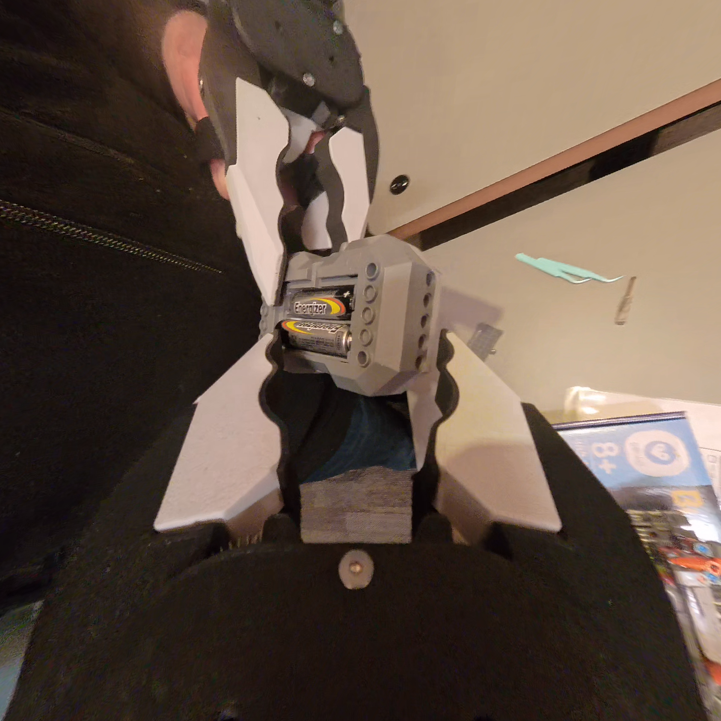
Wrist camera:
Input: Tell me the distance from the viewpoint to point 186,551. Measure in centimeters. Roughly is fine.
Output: ~5 centimeters
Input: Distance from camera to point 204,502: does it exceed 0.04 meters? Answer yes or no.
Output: yes
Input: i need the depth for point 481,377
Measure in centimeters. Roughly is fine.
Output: ~10 centimeters
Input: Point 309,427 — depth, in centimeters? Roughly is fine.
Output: ~36 centimeters
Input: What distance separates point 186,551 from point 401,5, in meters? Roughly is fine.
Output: ~0.87 meters
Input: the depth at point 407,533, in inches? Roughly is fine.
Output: ~47 inches
